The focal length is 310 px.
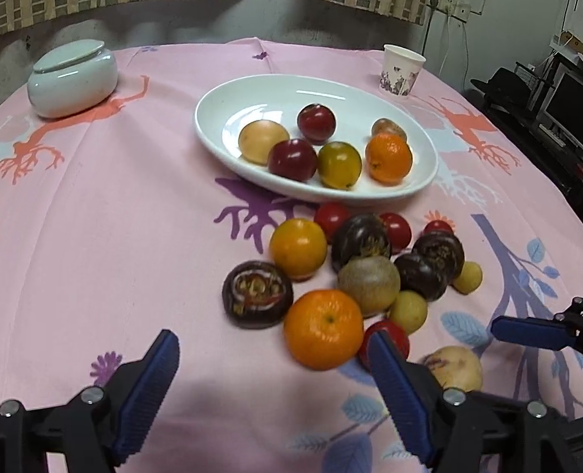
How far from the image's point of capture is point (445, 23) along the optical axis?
968mm

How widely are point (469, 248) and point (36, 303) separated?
35.9cm

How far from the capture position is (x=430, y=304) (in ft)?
0.704

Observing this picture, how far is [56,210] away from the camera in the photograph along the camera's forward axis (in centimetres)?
21.0

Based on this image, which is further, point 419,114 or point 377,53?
point 377,53

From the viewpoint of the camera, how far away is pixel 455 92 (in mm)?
569

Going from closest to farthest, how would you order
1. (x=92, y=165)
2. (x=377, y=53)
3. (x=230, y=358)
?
(x=230, y=358)
(x=92, y=165)
(x=377, y=53)

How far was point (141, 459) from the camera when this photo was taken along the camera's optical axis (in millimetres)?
116

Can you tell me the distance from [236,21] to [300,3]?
0.744 feet

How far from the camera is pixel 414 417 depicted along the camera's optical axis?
0.068m

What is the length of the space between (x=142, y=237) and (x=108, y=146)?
13.9 centimetres

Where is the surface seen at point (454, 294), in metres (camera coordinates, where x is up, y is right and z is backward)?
(-0.045, 0.131, -0.223)

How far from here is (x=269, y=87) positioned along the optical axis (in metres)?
0.370

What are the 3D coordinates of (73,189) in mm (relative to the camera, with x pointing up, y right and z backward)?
(45, -194, -228)

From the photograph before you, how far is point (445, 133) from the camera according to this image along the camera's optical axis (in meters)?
0.407

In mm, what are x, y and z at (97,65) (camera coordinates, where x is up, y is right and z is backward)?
(230, -248, -306)

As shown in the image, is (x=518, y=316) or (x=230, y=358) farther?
(x=518, y=316)

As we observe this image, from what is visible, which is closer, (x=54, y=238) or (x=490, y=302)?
(x=54, y=238)

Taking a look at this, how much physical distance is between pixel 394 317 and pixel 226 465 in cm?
13.3

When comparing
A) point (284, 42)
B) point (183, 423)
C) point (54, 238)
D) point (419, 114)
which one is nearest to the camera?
point (183, 423)

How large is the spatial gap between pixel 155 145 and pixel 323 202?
0.179m

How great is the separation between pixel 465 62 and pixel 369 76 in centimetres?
101.8

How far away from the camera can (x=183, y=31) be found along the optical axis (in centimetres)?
83.7
